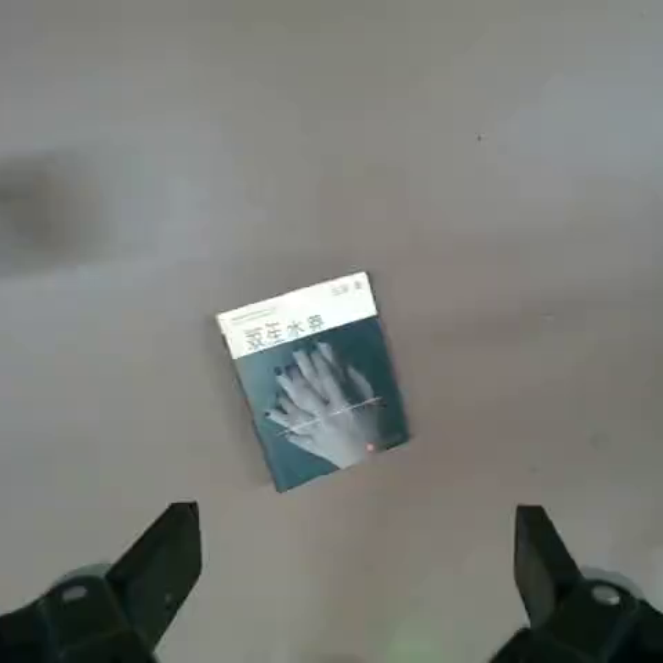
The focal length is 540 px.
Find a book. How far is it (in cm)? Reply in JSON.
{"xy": [308, 351], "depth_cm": 58.8}
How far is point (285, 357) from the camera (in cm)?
58.2
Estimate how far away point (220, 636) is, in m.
0.673
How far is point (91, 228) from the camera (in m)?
0.558
